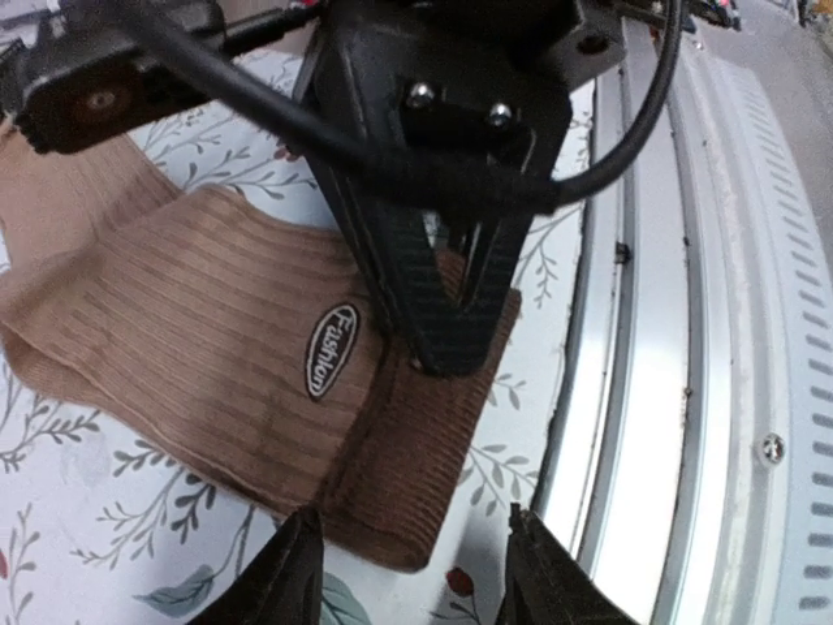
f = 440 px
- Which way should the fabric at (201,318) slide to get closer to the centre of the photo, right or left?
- right
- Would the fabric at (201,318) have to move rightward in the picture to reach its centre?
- yes
